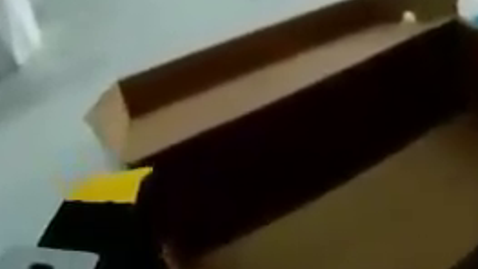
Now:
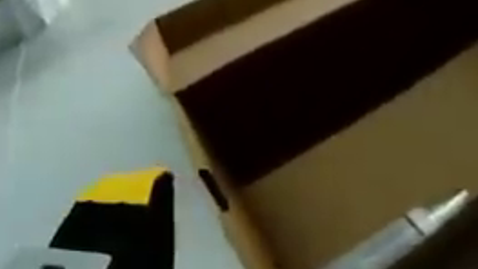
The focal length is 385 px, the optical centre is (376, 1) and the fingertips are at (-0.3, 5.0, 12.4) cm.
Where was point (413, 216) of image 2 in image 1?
out of view
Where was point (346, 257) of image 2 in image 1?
out of view
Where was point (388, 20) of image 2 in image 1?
[350, 102]
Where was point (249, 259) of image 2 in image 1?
out of view
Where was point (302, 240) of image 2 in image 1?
out of view
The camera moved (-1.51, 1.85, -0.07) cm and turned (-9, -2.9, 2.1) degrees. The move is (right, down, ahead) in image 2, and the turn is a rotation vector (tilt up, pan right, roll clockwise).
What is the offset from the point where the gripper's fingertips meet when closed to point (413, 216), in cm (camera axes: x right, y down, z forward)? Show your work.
In image 1: out of view, so can't triangulate
Depth by eye ~ 20.2 cm
Right of the camera ~ 2.2 cm
Down from the camera ~ 12.7 cm
From the fingertips = (right, down, depth) - fingertips = (2.2, 12.7, 20.2) - (-0.3, 5.0, 12.4) = (2.5, 7.7, 7.8) cm
Between the fingers? no
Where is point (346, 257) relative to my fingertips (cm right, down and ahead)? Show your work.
In image 1: out of view, so can't triangulate
Depth by eye ~ 18.3 cm
Right of the camera ~ -1.7 cm
Down from the camera ~ 14.5 cm
From the fingertips = (right, down, depth) - fingertips = (-1.7, 14.5, 18.3) - (-0.3, 5.0, 12.4) = (-1.4, 9.5, 5.9) cm
Between the fingers? no
